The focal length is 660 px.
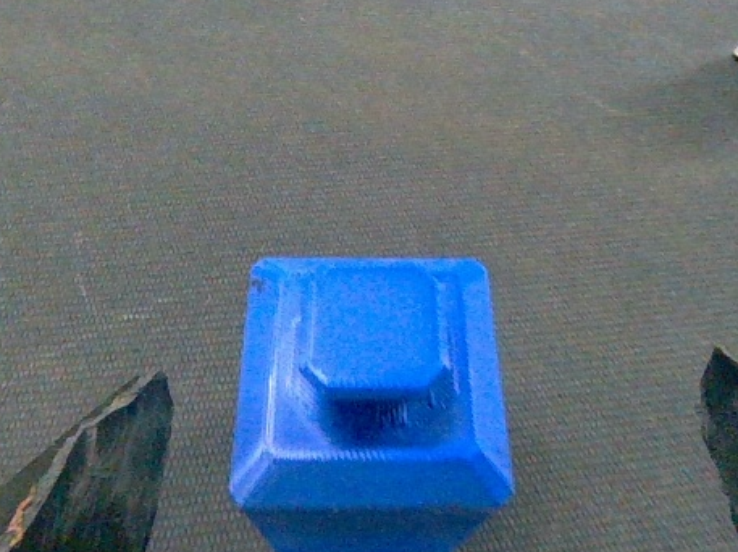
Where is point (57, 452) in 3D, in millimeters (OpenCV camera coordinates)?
(-38, 22, 82)

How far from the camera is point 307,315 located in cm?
9.8

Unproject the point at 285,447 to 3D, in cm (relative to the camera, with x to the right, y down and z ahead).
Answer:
(-1.3, 2.6, 10.1)

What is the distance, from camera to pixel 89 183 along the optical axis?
8.80 inches

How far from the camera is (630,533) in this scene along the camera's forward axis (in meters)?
0.167

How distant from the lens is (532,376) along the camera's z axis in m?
0.188

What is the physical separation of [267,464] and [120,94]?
19.3 centimetres

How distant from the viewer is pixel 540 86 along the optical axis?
9.99 inches

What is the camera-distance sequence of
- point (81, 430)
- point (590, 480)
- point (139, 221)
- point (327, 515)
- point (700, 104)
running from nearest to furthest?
point (81, 430) → point (327, 515) → point (590, 480) → point (139, 221) → point (700, 104)

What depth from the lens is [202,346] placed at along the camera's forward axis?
0.192 meters

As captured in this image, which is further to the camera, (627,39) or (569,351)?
(627,39)

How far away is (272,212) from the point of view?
8.57 inches

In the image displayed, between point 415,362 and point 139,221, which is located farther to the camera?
point 139,221

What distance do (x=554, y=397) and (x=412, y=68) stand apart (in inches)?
5.63

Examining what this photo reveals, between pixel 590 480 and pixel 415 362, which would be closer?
pixel 415 362

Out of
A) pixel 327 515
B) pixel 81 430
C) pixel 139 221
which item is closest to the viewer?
pixel 81 430

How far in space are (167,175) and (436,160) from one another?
94 mm

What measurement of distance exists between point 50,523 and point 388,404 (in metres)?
0.048

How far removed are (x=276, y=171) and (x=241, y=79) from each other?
0.051 m

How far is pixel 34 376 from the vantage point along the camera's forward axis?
18.6cm

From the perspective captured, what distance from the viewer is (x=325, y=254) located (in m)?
0.209

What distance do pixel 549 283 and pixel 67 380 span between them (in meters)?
0.145

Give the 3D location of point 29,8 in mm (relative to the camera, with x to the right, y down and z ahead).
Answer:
(-145, -114, 275)
